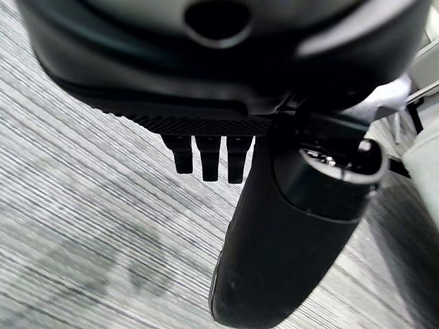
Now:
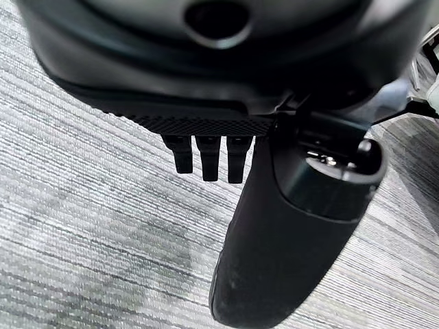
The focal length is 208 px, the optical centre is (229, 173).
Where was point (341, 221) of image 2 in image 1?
on the gripper
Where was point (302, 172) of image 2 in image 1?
on the gripper
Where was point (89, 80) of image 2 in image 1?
on the gripper
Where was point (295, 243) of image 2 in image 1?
on the gripper
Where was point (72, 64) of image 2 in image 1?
on the gripper
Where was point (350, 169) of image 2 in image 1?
on the gripper
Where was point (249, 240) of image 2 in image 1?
on the gripper
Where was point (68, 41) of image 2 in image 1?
on the gripper
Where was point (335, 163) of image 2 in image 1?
on the gripper
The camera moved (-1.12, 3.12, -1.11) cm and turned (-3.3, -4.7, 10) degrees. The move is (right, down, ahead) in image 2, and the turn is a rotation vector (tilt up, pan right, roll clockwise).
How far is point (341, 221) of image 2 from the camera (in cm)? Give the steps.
Match in image 1: it moves with the camera, so can't triangulate
Depth ~ 5.4 cm
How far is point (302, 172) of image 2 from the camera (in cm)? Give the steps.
Match in image 1: it moves with the camera, so can't triangulate
Depth ~ 5.0 cm
